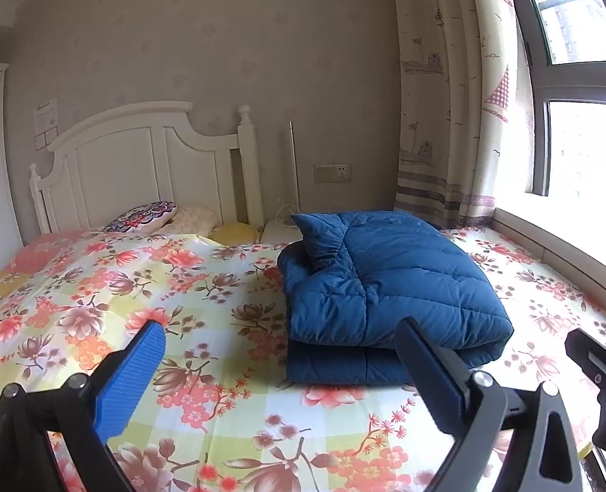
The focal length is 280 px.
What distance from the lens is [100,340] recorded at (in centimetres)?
31.0

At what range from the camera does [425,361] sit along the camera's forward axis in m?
0.084

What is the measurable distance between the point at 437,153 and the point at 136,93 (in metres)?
1.462

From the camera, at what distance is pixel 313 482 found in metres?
0.171

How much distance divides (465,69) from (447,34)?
0.155 m

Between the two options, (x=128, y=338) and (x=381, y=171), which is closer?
(x=128, y=338)

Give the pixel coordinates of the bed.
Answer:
(200, 398)

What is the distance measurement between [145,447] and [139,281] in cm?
34.0

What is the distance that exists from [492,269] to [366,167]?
3.119 ft

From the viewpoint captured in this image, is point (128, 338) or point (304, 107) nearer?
point (128, 338)

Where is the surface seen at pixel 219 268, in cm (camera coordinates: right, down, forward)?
(-17.2, 4.7, 56.2)

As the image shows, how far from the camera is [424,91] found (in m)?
0.912

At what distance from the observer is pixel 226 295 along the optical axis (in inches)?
18.10

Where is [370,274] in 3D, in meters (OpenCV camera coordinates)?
(0.069, 0.029, 0.281)

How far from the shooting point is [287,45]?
3.564ft

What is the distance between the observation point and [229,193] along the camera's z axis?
130.2 centimetres

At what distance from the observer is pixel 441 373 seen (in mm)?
74

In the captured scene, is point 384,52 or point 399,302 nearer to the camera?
point 399,302
